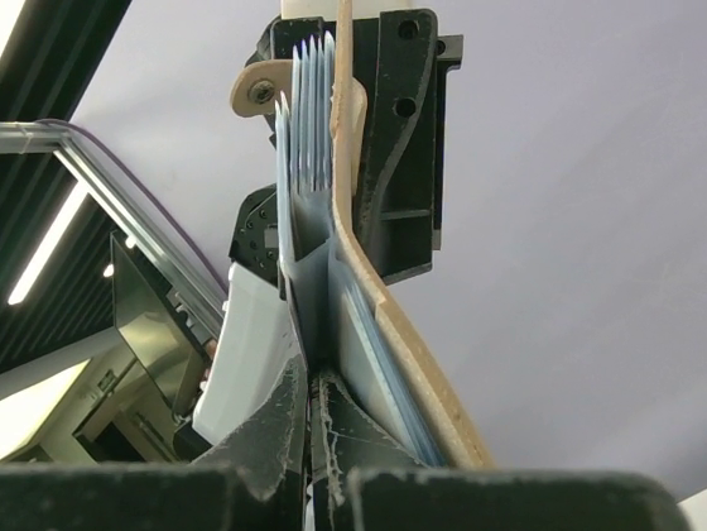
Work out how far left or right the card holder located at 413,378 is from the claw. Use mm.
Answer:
right: 20 mm
